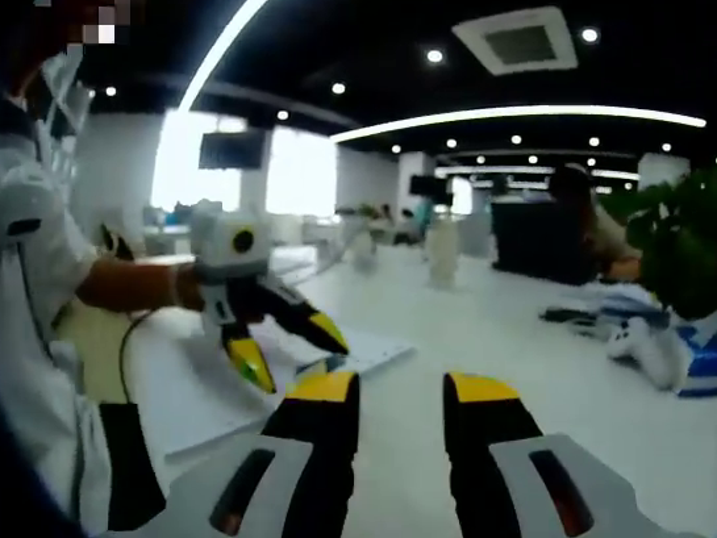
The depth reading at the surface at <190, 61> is 2.5 m.
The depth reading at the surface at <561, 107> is 2.8 m.
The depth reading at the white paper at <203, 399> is 0.2 m.
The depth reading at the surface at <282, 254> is 1.0 m.
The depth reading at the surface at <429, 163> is 5.8 m.
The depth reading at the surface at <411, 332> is 0.4 m.
